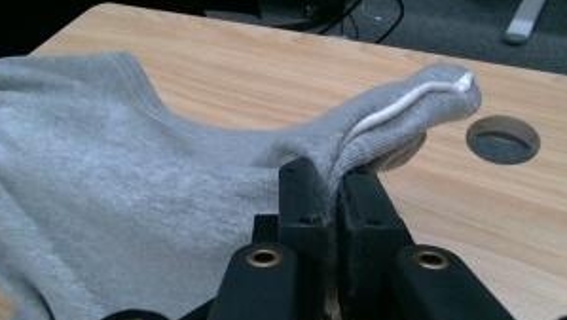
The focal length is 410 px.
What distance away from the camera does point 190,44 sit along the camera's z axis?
0.475 metres

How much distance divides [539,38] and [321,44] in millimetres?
1206

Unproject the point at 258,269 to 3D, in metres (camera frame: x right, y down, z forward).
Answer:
(-0.004, 0.018, 0.068)

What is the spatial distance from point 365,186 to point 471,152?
23.7 centimetres

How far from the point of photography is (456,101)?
0.365ft

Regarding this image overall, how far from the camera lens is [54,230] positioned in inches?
7.26

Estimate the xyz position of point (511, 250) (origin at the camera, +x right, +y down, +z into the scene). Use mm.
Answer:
(138, 55, 244)

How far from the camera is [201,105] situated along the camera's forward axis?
397mm

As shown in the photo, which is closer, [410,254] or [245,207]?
[410,254]

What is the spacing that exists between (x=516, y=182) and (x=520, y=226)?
3.5cm

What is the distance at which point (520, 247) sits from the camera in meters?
0.245

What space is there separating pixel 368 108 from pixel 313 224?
49mm

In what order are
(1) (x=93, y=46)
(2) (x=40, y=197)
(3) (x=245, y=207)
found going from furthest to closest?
(1) (x=93, y=46), (2) (x=40, y=197), (3) (x=245, y=207)

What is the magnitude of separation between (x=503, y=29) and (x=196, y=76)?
130.1 cm

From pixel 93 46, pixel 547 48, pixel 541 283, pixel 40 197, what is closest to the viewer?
pixel 40 197

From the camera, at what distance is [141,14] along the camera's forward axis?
54.9 cm

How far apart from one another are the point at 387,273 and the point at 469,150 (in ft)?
0.837

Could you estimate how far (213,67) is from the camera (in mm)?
436

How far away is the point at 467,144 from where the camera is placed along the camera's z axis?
305 millimetres

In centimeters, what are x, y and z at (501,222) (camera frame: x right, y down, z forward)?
(13.9, 4.0, 25.8)

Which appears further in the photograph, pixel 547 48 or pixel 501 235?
pixel 547 48

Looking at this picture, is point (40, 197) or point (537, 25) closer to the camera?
point (40, 197)

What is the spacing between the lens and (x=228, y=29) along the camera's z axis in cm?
47.9
